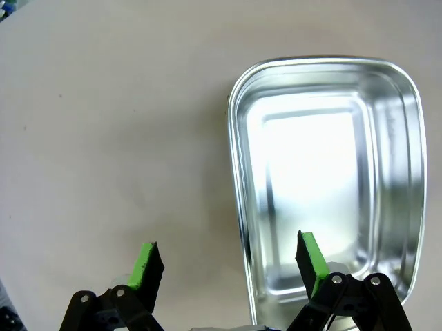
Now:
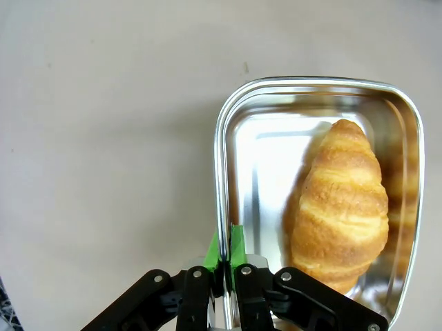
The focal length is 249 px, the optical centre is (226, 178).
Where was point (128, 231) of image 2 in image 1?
hidden
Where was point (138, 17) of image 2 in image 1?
[103, 58]
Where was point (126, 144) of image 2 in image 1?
[116, 204]
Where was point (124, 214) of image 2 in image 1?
[128, 273]
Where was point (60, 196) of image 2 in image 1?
[63, 260]
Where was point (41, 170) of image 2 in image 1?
[40, 235]
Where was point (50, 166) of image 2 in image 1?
[48, 231]
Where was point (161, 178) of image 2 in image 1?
[159, 236]
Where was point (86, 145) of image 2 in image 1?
[77, 209]
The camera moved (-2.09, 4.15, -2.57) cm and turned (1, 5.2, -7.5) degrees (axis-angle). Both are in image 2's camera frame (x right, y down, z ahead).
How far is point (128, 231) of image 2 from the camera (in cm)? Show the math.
In image 1: hidden, so can't triangulate
Depth ≈ 21.4 cm
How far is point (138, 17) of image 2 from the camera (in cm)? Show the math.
In image 1: (103, 58)
Lens distortion: too large to triangulate
Depth ≈ 19.0 cm
